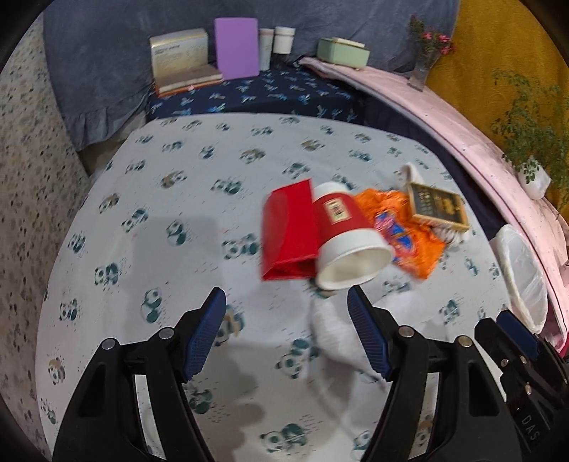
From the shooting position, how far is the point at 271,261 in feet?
0.605

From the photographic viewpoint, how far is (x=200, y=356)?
0.075 metres

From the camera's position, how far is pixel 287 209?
198 millimetres

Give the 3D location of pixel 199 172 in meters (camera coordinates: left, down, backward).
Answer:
(0.114, -0.077, -0.270)

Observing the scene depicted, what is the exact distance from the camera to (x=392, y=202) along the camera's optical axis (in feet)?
0.775

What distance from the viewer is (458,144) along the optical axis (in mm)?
402

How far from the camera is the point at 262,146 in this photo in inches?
12.48

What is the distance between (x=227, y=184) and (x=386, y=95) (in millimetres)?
590

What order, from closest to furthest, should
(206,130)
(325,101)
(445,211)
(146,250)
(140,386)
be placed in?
(140,386) < (146,250) < (445,211) < (206,130) < (325,101)

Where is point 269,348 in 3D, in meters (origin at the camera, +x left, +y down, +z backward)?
(0.013, 0.097, -0.160)

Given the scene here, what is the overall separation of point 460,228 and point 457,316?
110mm

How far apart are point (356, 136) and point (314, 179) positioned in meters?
0.173

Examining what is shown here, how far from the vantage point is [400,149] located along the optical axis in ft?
1.243

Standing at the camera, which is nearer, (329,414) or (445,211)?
(329,414)

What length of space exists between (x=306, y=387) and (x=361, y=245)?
12.2cm

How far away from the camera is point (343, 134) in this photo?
37.2 cm

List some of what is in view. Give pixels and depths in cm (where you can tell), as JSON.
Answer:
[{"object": "orange wrapper", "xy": [402, 227], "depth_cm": 23.7}, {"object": "red packet", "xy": [288, 235], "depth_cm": 18.4}, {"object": "flat white tissue", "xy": [341, 331], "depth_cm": 17.4}, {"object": "tipped red paper cup", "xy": [348, 235], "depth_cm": 16.0}, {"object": "white-lined trash bin", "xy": [522, 270]}, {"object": "purple card", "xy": [236, 46], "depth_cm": 52.5}]

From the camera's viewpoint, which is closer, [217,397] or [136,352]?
[136,352]
